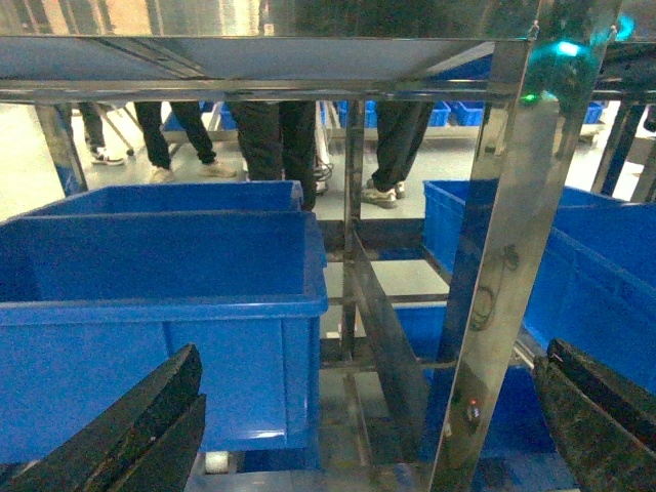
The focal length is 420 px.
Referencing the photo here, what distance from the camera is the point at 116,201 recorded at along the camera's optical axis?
979mm

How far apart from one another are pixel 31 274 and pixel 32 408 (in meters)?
0.367

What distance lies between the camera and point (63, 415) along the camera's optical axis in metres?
0.376

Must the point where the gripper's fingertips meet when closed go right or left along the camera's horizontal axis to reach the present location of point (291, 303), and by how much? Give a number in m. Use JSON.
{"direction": "left", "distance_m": 0.047}

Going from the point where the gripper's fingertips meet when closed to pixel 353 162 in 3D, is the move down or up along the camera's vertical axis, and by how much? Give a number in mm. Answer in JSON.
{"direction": "up", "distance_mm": 241}

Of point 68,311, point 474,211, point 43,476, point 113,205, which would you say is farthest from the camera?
point 113,205

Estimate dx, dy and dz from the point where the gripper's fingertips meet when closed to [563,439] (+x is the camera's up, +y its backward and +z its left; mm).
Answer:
(-17, 10, -41)

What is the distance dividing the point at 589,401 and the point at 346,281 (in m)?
0.874

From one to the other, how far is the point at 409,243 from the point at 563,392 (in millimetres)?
1018

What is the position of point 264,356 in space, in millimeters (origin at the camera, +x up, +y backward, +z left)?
(-89, -369, 65)

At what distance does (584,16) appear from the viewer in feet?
0.587

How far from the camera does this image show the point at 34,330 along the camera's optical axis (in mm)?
339

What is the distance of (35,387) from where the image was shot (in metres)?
0.362

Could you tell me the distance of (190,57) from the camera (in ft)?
0.925

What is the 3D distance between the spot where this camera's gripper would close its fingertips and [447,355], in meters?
0.219

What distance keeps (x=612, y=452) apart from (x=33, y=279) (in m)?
0.789

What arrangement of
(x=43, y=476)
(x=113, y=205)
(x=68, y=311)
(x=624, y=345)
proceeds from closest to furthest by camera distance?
(x=43, y=476)
(x=68, y=311)
(x=624, y=345)
(x=113, y=205)

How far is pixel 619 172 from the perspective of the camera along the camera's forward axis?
99.5 centimetres

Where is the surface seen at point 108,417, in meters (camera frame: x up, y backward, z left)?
(-0.029, -0.076, 0.042)

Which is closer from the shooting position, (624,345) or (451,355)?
(451,355)

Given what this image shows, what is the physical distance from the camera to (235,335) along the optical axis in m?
0.356

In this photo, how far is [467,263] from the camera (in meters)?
0.258

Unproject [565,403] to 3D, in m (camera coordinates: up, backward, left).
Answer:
(-0.032, -0.089, -0.049)

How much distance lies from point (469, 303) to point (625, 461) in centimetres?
19.0

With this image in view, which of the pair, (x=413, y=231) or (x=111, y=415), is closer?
(x=111, y=415)
